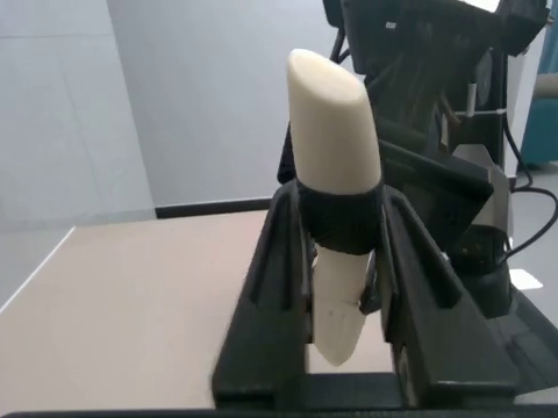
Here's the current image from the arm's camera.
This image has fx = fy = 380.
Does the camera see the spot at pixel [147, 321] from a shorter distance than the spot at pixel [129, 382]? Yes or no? No
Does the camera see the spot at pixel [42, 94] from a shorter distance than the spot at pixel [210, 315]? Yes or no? No
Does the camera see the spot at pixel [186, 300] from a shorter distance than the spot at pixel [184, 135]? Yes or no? Yes
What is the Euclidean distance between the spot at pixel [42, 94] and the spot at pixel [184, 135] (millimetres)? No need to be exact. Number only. 1024
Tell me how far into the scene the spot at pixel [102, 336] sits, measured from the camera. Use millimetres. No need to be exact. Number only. 564
